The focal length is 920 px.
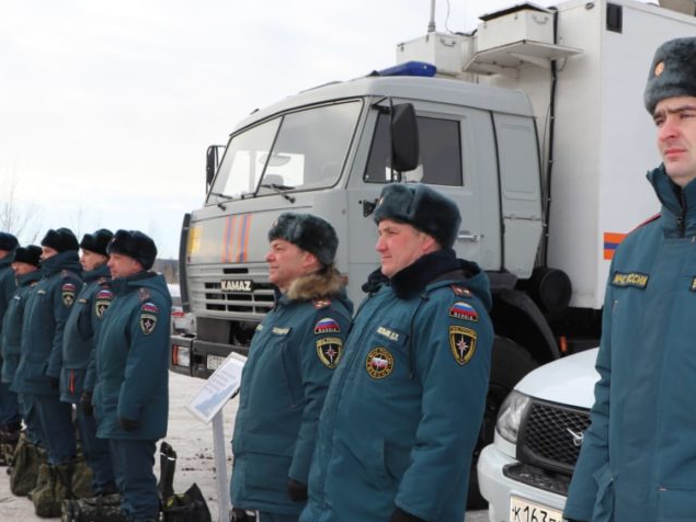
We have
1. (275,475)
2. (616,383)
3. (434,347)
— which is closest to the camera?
(616,383)

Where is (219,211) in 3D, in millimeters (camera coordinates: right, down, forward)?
(-968, -375, 6968)

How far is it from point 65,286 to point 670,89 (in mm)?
5398

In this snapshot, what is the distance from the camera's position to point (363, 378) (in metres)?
2.91

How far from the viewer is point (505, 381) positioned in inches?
246

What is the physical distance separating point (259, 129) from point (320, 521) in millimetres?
4615

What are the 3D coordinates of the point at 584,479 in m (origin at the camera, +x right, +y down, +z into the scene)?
(0.55, 0.51, 2.13)

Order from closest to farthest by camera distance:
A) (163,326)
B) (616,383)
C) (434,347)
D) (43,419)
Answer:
(616,383)
(434,347)
(163,326)
(43,419)

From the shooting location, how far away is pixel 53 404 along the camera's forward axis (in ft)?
21.0

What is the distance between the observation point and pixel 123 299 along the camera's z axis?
17.6 feet

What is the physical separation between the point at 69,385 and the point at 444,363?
12.6 ft

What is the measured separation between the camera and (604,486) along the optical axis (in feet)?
6.64

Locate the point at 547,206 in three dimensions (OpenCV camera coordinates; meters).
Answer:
(1.45, -0.39, 6.75)

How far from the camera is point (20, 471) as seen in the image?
6.67 metres

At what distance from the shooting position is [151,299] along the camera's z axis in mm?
5210

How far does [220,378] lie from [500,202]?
2.96 m

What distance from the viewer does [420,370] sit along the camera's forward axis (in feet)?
9.40

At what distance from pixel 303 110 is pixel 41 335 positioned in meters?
2.48

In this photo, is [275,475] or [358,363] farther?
[275,475]

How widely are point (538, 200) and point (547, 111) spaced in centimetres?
68

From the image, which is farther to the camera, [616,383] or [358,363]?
[358,363]

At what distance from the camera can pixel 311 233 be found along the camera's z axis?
3.79 metres

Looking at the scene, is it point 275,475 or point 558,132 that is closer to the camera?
point 275,475
